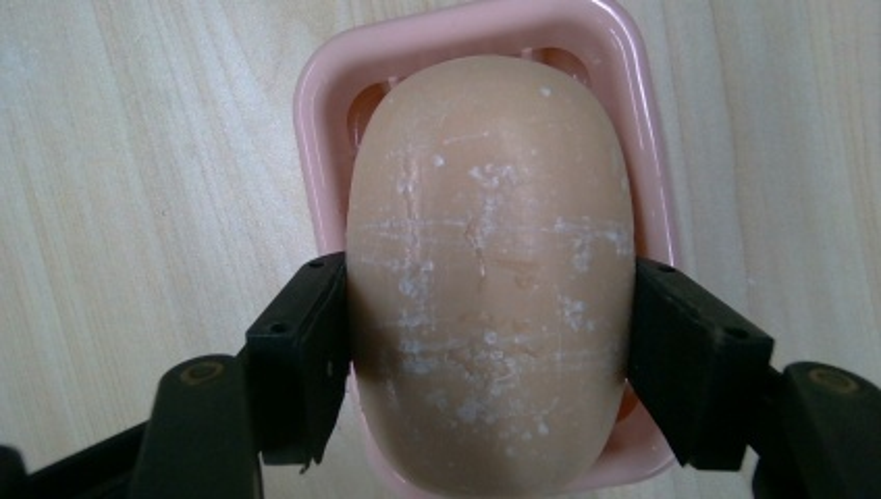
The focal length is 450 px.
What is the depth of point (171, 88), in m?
0.14
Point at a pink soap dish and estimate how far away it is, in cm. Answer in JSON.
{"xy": [576, 36], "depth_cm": 10.6}
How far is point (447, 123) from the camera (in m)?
0.08
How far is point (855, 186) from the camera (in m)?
0.13
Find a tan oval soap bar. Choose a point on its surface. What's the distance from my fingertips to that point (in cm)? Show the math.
Where the fingertips would meet: pixel (475, 275), depth ~ 11.2 cm
Tan oval soap bar: pixel (491, 233), depth ~ 7.4 cm
Forward = object depth - fingertip depth = 7.4 - 11.2 = -3.8 cm
Right of the fingertips ~ 0.0 cm
Down from the fingertips ~ -0.9 cm
Distance = sqrt(forward**2 + right**2 + down**2) = sqrt((-3.8)**2 + 0.0**2 + (-0.9)**2) = 3.9 cm
